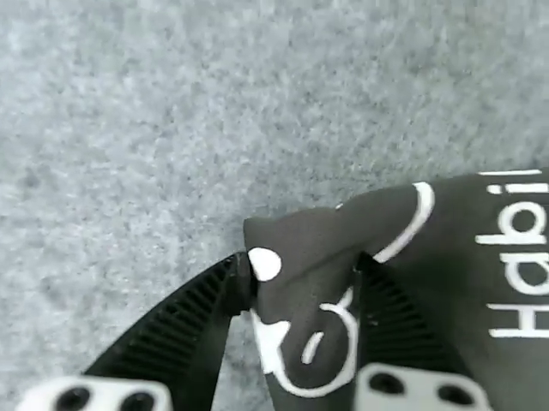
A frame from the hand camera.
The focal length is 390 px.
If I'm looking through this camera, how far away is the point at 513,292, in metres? About 0.118 metres
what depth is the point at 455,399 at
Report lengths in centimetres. About 7.5 centimetres
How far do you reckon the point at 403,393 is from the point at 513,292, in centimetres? About 6.6 centimetres
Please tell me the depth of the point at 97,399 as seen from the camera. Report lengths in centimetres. About 7.2 centimetres
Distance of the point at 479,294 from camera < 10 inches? Yes
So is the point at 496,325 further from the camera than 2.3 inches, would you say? Yes
